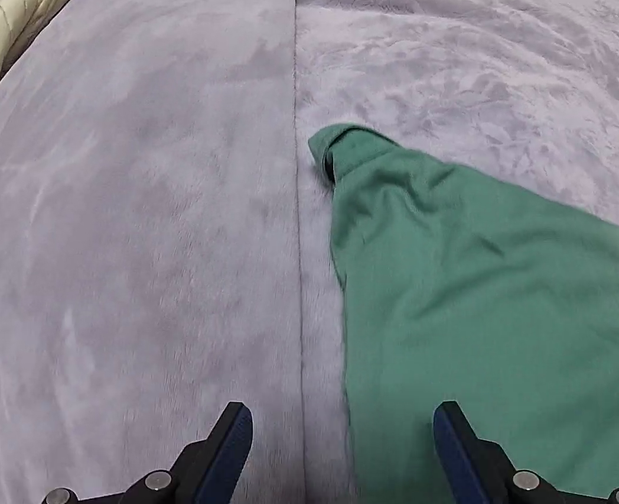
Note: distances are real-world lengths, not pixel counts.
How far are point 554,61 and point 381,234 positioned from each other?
344 millimetres

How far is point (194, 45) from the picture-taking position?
0.309 metres

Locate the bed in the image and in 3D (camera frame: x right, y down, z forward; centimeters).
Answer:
[132, 205], at (-12.3, -3.6, 23.2)

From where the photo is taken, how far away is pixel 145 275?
0.694ft

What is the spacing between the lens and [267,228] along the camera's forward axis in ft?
0.729

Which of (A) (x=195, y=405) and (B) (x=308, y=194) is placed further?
(B) (x=308, y=194)

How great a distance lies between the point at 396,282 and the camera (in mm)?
183

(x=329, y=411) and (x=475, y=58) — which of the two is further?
(x=475, y=58)

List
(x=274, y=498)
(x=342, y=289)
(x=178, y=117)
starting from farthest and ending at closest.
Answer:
(x=178, y=117) → (x=342, y=289) → (x=274, y=498)

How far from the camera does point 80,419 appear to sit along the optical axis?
175mm

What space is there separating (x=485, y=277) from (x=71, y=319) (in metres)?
0.253

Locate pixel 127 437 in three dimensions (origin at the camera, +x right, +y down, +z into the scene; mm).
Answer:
(-106, 99, 169)

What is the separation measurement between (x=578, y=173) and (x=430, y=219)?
187 millimetres

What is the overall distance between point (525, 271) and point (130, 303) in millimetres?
229

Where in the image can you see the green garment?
(504, 324)

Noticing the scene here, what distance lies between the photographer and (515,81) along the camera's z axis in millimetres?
298

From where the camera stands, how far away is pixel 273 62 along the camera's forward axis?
0.958 feet

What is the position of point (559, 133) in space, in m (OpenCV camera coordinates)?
(0.226, -0.122, 0.271)

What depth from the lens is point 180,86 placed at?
281 mm
